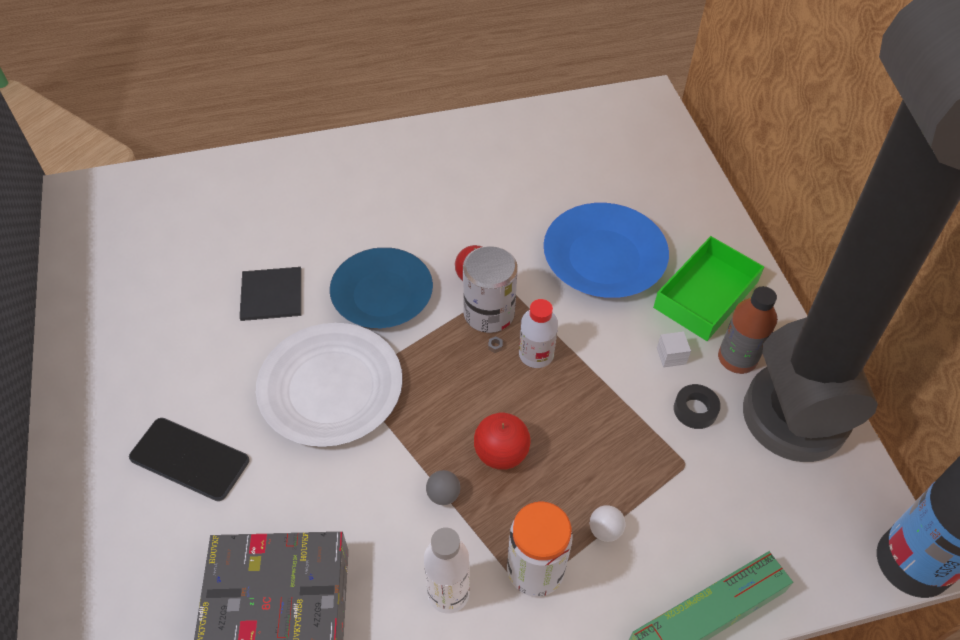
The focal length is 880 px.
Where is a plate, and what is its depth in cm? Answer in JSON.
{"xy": [328, 384], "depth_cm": 119.8}
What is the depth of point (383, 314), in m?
1.271
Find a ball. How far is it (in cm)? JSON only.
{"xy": [443, 487], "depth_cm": 106.9}
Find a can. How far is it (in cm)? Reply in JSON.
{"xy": [489, 288], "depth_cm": 116.9}
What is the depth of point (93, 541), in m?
1.070
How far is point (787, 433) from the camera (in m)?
1.125
